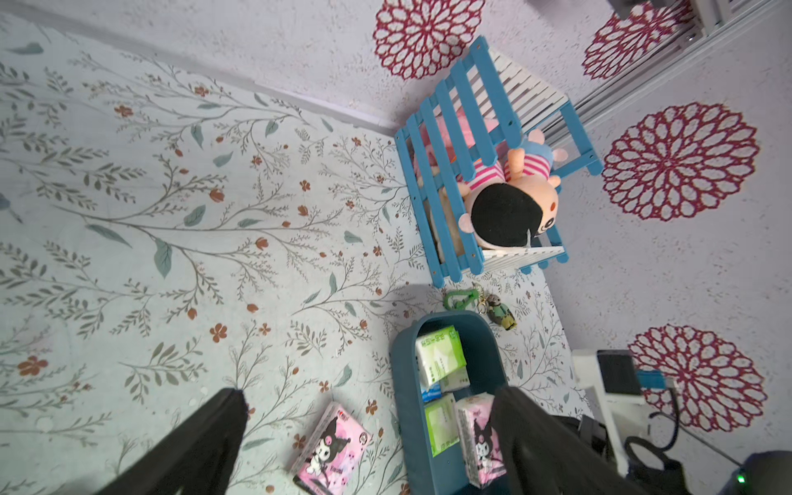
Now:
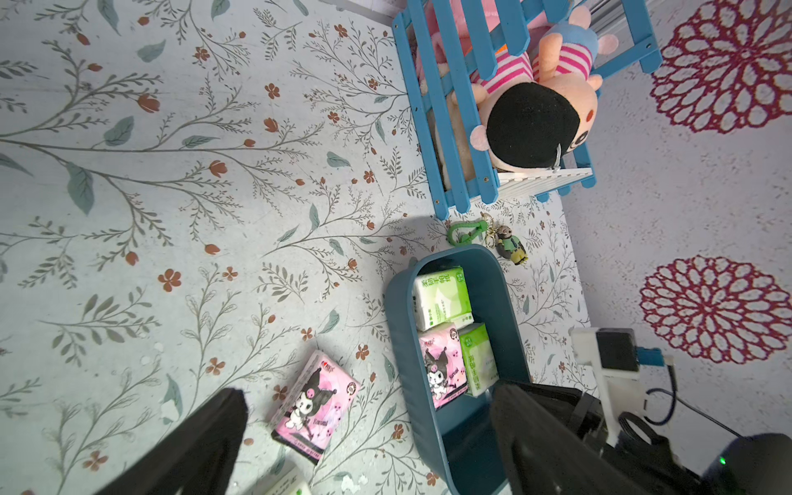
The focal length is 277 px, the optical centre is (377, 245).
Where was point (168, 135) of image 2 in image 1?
[228, 218]
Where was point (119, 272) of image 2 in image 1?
[181, 324]
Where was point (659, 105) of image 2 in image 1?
[611, 197]
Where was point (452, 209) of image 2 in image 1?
[447, 279]
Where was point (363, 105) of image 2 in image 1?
[372, 195]
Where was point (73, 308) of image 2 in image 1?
[144, 353]
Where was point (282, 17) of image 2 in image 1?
[314, 134]
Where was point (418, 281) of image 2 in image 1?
[419, 342]
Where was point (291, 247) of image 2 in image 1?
[314, 308]
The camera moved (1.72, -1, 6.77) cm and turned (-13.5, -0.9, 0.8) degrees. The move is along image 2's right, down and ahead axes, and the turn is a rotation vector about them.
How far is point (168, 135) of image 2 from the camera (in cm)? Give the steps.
In image 1: (228, 218)
Lens distortion: small
Corrected for the turn = (228, 218) rotated by (13.5, 0.9, -0.8) degrees = (225, 152)
Parallax in x = 225 - 168 = 57 px
Pixels from centre = 225 - 377 = -152 px
Depth = (focal length × move right - pixels from centre × move ahead) / parallax = (277 × 1.72 - (-152) × 6.77) / 57 = (476.44 - (-1029.04)) / 57 = 1505.48 / 57 = 26.4 cm
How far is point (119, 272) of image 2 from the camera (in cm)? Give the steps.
In image 1: (181, 324)
Lens distortion: small
Corrected for the turn = (181, 324) rotated by (13.5, 0.9, -0.8) degrees = (195, 259)
Parallax in x = 195 - 119 = 76 px
Pixels from centre = 195 - 377 = -182 px
Depth = (focal length × move right - pixels from centre × move ahead) / parallax = (277 × 1.72 - (-182) × 6.77) / 76 = (476.44 - (-1232.14)) / 76 = 1708.58 / 76 = 22.5 cm
